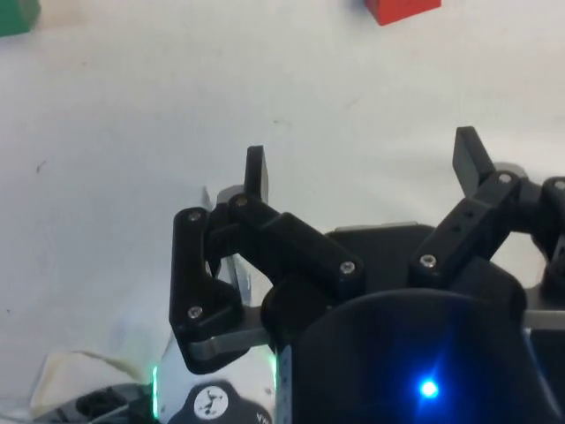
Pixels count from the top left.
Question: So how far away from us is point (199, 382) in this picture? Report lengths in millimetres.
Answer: 630 millimetres

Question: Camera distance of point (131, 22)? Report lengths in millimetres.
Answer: 438 millimetres

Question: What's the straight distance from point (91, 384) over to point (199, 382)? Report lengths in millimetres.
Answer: 203 millimetres

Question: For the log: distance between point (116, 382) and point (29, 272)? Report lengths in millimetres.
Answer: 227 millimetres

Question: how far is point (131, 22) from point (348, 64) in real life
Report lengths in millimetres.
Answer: 189 millimetres

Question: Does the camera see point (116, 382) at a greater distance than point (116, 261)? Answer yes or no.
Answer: yes

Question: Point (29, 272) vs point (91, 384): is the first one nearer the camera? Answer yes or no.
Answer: yes

